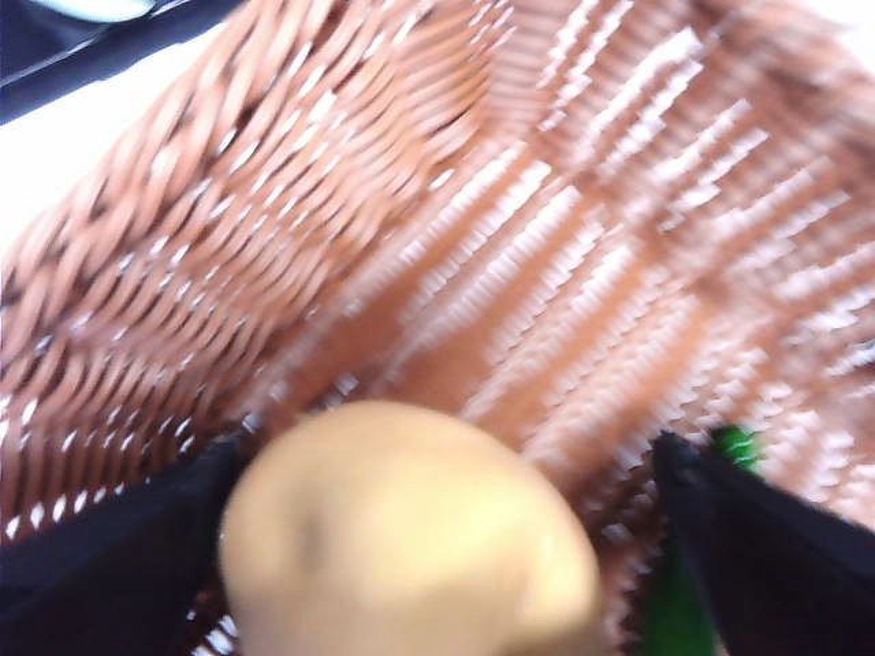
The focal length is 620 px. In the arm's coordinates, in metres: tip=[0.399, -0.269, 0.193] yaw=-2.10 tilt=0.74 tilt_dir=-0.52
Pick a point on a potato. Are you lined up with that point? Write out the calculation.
Potato: pixel (412, 540)
Where the gripper would land if lowered straight down: (447, 454)
Gap right in the picture ≈ -0.005 m
Gap up in the picture ≈ -0.019 m
Picture right, in the arm's axes = (cos(yaw), sin(yaw)) = (cos(-2.10), sin(-2.10)) = (-0.505, -0.863)
Picture up, in the arm's axes = (-sin(yaw), cos(yaw)) = (0.863, -0.505)
Move = gap right * picture right + gap up * picture up = -0.005 * (-0.505, -0.863) + (-0.019) * (0.863, -0.505) = (-0.014, 0.014) m
New position = tip + move = (0.399, -0.269) + (-0.014, 0.014) = (0.385, -0.255) m
Distance to move = sqrt((-0.014)^2 + 0.014^2) = 0.01980 m
Lined up (within 0.02 m)? 0.01980 < 0.02, so yes
